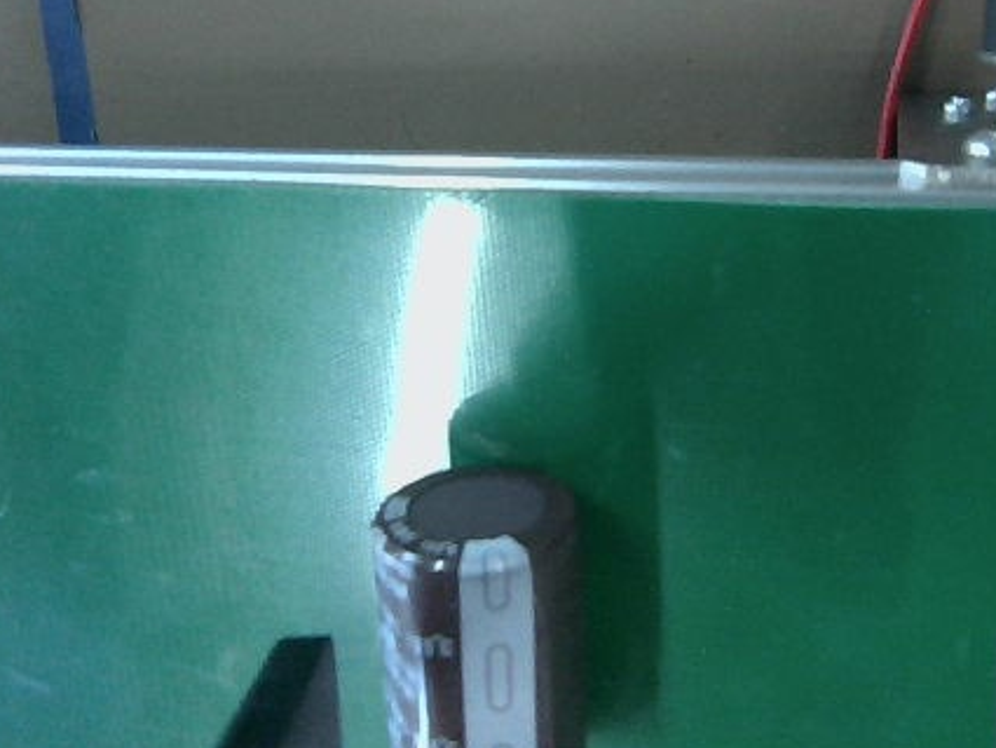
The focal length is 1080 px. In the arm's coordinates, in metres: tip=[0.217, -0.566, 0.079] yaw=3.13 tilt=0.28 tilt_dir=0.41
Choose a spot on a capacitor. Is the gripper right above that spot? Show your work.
Capacitor: at (481, 653)
Where the gripper would land: (669, 630)
Error right in the picture ≈ -0.023 m
Error up in the picture ≈ 0.006 m (as if seen from straight overhead; perspective puts the point's pixel below the landing spot)
Picture right, in the arm's axes = (cos(yaw), sin(yaw)) = (cos(3.13), sin(3.13)) = (-1.000, 0.012)
Picture up, in the arm's axes = (-sin(yaw), cos(yaw)) = (-0.012, -1.000)
Move = error right * picture right + error up * picture up = -0.023 * (-1.000, 0.012) + 0.006 * (-0.012, -1.000) = (0.023, -0.006) m
Target = tip + move = (0.217, -0.566) + (0.023, -0.006) = (0.240, -0.572) m
Distance to move = sqrt(0.023^2 + (-0.006)^2) = 0.024 m
Lined up (within 0.02 m)? 0.024 >= 0.02, so no
